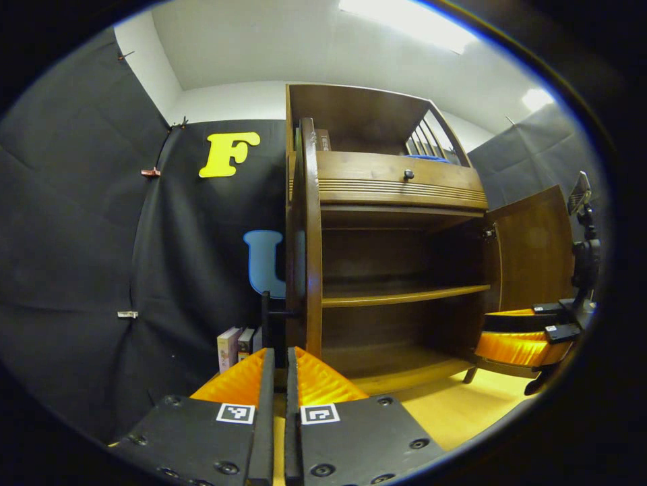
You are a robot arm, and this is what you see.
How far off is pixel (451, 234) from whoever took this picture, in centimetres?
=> about 65.1 centimetres
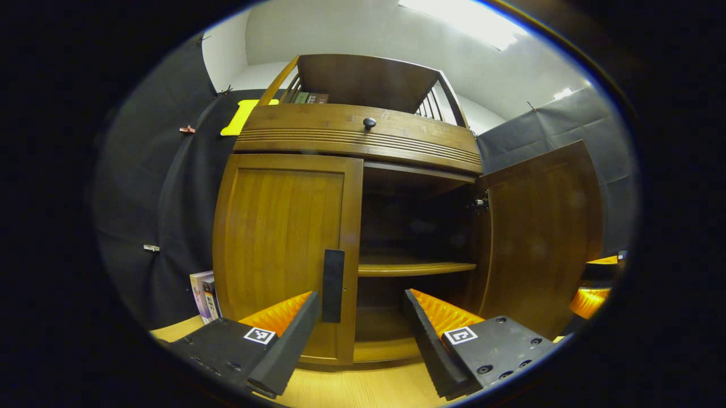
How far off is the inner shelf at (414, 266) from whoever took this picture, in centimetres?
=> about 34.7 centimetres
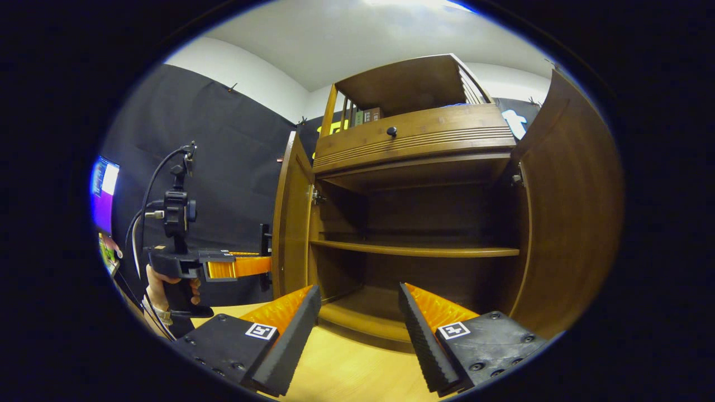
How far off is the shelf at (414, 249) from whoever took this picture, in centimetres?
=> about 37.1 centimetres
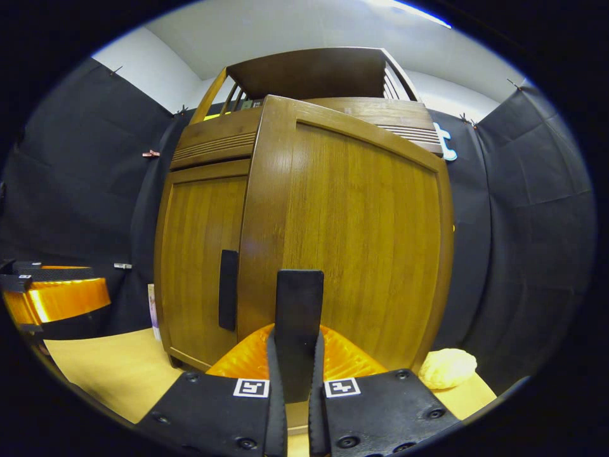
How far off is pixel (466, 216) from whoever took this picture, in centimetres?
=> about 73.2 centimetres
